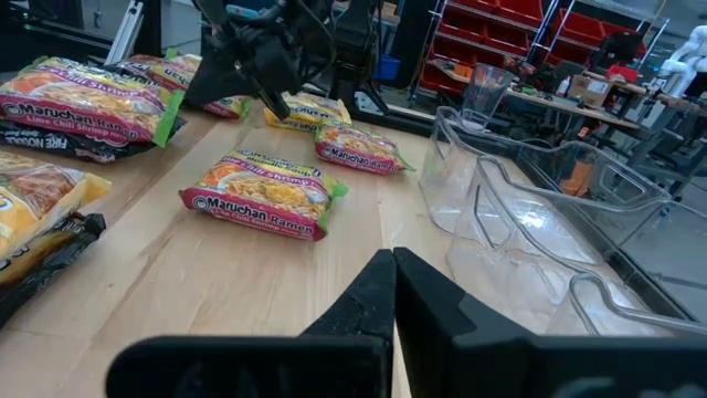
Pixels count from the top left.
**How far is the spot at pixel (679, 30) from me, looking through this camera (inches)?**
146.6 inches

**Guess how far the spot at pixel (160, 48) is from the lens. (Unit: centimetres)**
62.1 centimetres

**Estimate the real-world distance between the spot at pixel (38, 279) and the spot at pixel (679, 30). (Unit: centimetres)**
538.5 centimetres

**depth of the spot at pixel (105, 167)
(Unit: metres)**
0.352 metres

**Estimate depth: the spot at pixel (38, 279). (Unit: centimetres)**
21.7 centimetres

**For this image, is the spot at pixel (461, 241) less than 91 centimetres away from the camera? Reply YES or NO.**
YES

